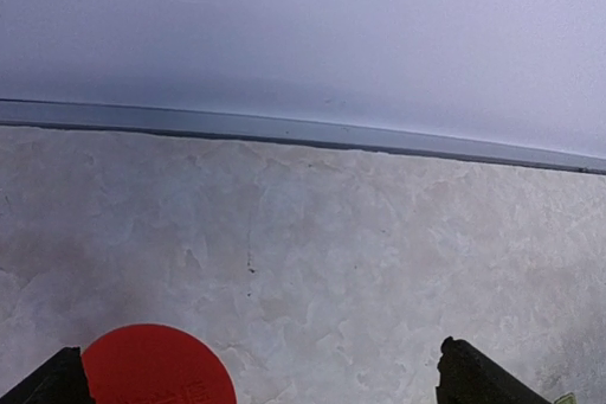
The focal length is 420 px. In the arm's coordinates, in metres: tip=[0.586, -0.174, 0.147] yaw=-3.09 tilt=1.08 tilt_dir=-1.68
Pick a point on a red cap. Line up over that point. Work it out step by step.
Red cap: at (163, 392)
Going straight down, the gripper lands at: (237, 381)
Gap right in the picture ≈ -0.022 m
Gap up in the picture ≈ -0.004 m
Picture right, in the arm's axes = (cos(yaw), sin(yaw)) = (cos(-3.09), sin(-3.09)) = (-0.999, -0.052)
Picture up, in the arm's axes = (-sin(yaw), cos(yaw)) = (0.052, -0.999)
Move = gap right × picture right + gap up × picture up = -0.022 × (-0.999, -0.052) + (-0.004) × (0.052, -0.999) = (0.022, 0.005) m
Goal = tip + move = (0.586, -0.174) + (0.022, 0.005) = (0.608, -0.169) m
Distance to move = √(0.022² + 0.005²) = 0.023 m
Already lined up (within 0.02 m)? 0.023 ≥ 0.02, so no
